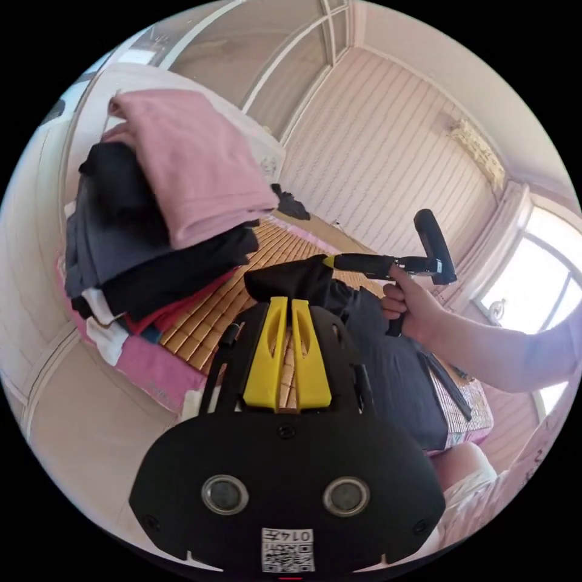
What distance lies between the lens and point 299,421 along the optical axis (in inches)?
1.92
